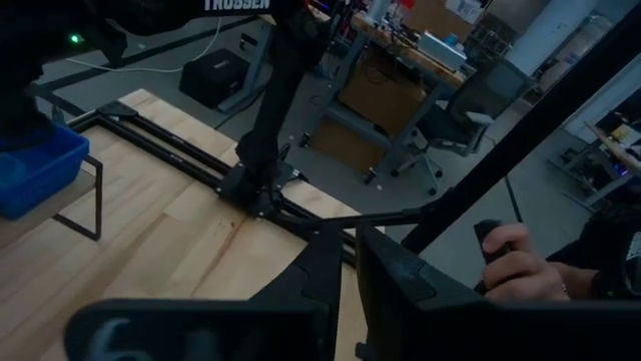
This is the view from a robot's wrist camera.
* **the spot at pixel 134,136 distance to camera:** 0.73 metres.
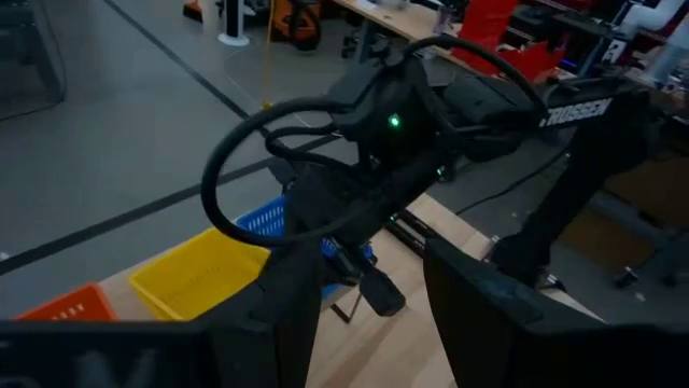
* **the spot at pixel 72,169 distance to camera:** 1.81 metres.
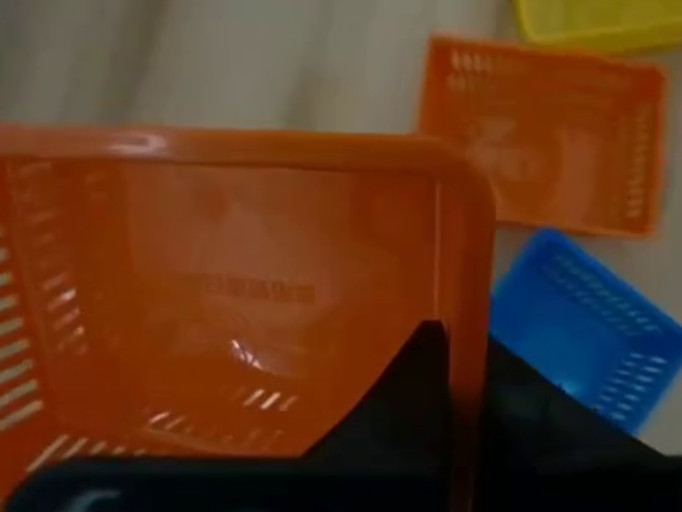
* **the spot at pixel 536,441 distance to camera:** 0.06 metres.
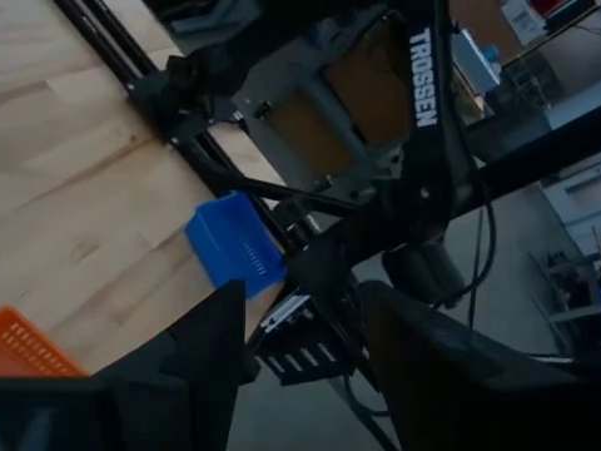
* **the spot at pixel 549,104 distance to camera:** 5.19 metres.
